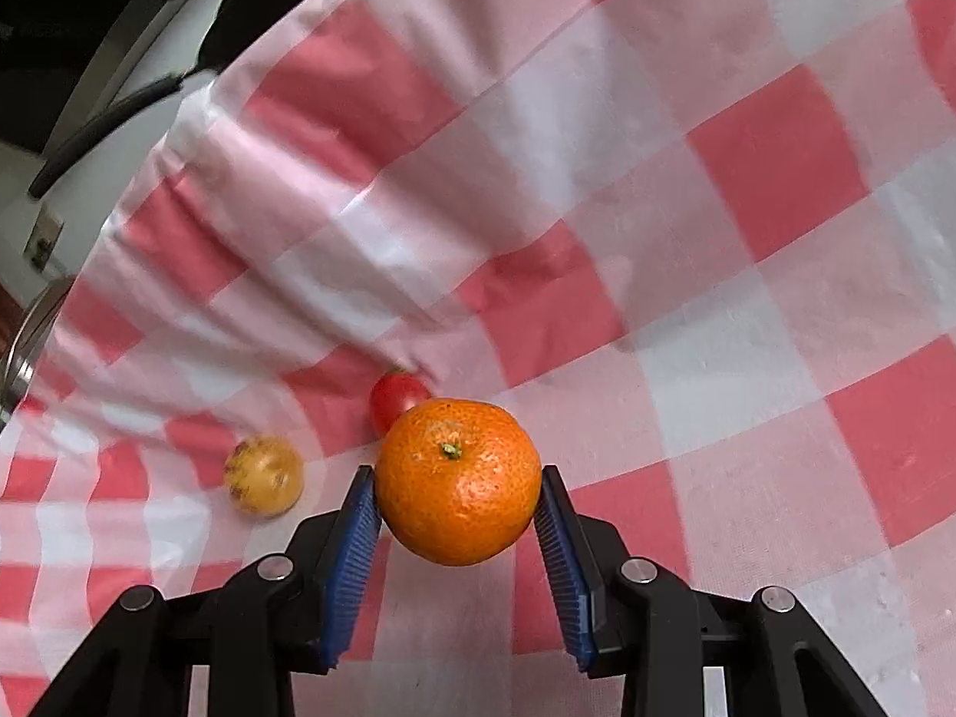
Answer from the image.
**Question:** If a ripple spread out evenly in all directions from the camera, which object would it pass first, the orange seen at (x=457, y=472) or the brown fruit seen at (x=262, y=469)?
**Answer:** the orange

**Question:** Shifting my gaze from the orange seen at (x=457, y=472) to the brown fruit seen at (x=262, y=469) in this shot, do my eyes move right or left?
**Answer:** left

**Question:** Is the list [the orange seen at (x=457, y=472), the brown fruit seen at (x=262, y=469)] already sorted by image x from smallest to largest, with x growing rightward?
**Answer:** no

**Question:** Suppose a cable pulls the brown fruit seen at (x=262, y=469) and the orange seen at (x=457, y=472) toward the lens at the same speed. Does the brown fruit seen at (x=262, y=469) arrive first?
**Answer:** no

